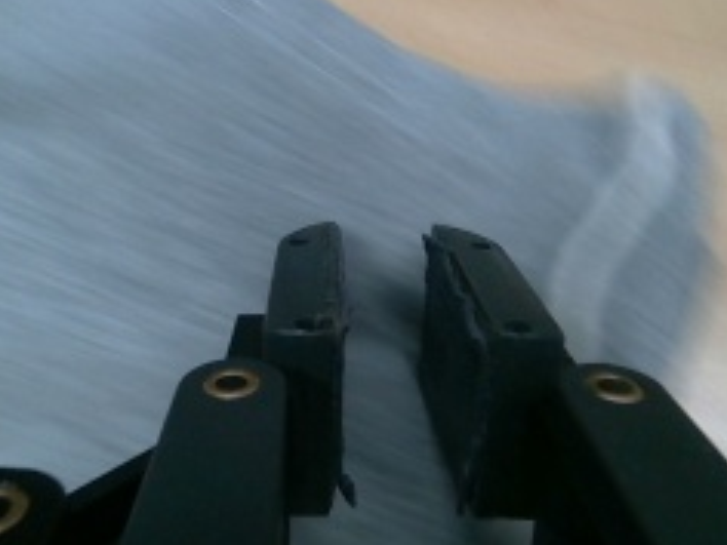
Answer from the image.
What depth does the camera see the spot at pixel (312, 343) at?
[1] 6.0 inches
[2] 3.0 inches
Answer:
[2]
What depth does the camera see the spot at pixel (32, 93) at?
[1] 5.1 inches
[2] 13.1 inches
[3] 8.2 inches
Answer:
[1]
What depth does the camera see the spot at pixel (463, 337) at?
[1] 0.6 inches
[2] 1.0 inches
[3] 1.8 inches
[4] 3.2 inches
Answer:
[4]
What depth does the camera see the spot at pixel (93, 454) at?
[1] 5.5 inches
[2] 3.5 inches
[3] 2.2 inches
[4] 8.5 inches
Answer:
[2]
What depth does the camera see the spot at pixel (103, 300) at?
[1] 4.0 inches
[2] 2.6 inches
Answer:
[1]
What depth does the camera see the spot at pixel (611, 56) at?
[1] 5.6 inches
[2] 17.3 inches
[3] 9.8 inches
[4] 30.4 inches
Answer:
[1]
